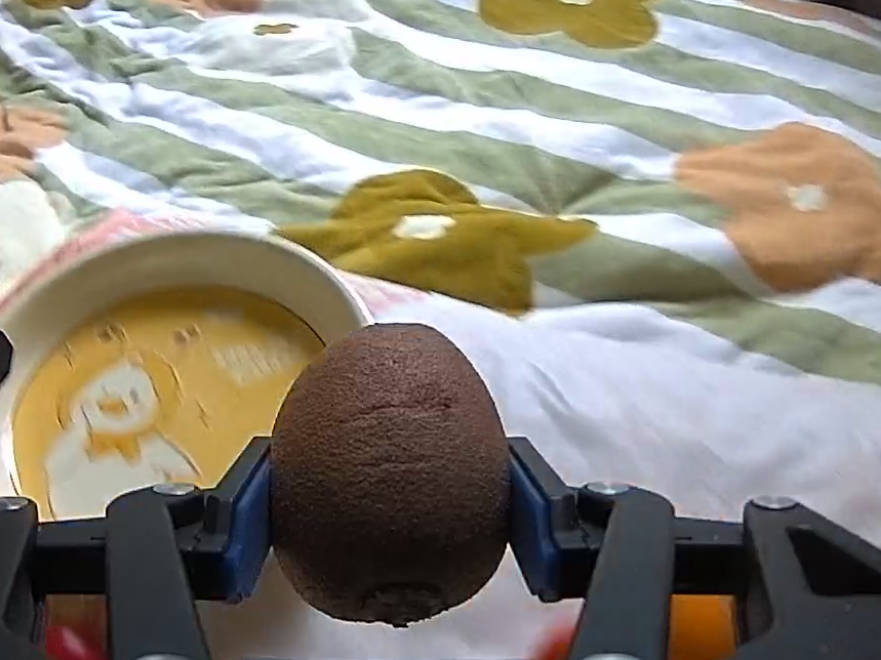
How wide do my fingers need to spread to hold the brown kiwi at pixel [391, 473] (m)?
0.039 meters
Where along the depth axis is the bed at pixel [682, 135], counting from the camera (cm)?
81.5 centimeters
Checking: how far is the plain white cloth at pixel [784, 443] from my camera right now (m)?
0.315 meters
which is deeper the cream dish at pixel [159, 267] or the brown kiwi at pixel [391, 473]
The cream dish
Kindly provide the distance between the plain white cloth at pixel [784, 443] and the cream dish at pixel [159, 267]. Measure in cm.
32.7 centimeters
